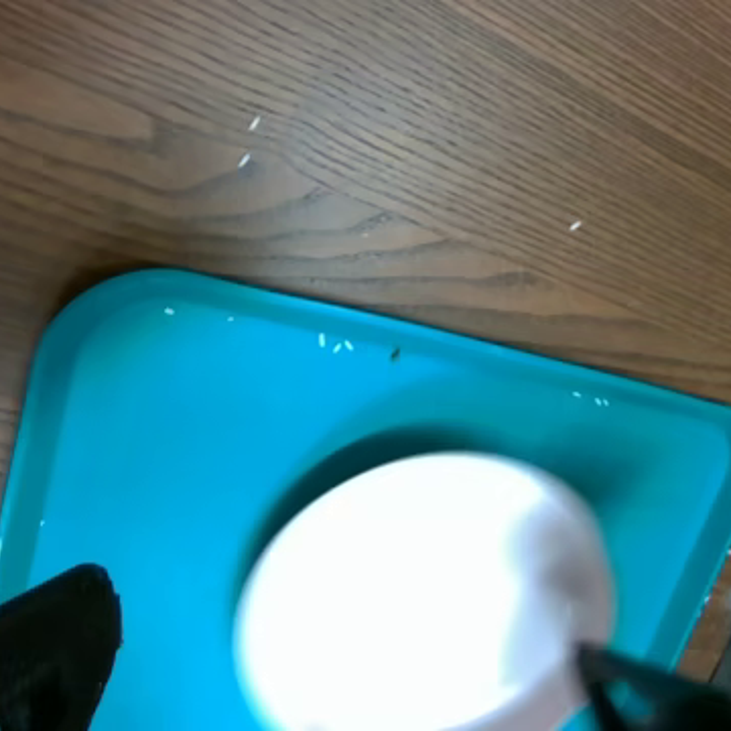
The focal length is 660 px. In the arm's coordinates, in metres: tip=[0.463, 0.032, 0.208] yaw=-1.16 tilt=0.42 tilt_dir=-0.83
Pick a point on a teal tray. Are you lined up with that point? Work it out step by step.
Teal tray: at (222, 394)
Going straight down, the gripper lands at: (241, 304)
Error right in the image ≈ -0.011 m
Error up in the image ≈ -0.040 m
Image right, in the arm's axes = (cos(yaw), sin(yaw)) = (cos(-1.16), sin(-1.16)) = (0.399, -0.917)
Image up, in the arm's axes = (-sin(yaw), cos(yaw)) = (0.917, 0.399)
Move = error right × image right + error up × image up = -0.011 × (0.399, -0.917) + (-0.040) × (0.917, 0.399) = (-0.041, -0.006) m
New position = tip + move = (0.463, 0.032) + (-0.041, -0.006) = (0.422, 0.026) m
Length of the move = √((-0.041)² + (-0.006)²) = 0.041 m
Lined up (within 0.02 m)? 0.041 ≥ 0.02, so no
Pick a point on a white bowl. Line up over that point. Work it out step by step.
White bowl: at (429, 587)
Going straight down, the gripper lands at: (241, 304)
Error right in the image ≈ 0.083 m
Error up in the image ≈ -0.160 m
Image right, in the arm's axes = (cos(yaw), sin(yaw)) = (cos(-1.16), sin(-1.16)) = (0.399, -0.917)
Image up, in the arm's axes = (-sin(yaw), cos(yaw)) = (0.917, 0.399)
Move = error right × image right + error up × image up = 0.083 × (0.399, -0.917) + (-0.160) × (0.917, 0.399) = (-0.114, -0.140) m
New position = tip + move = (0.463, 0.032) + (-0.114, -0.140) = (0.349, -0.108) m
Length of the move = √((-0.114)² + (-0.140)²) = 0.181 m
Lined up before moving (within 0.02 m)? 0.181 ≥ 0.02, so no
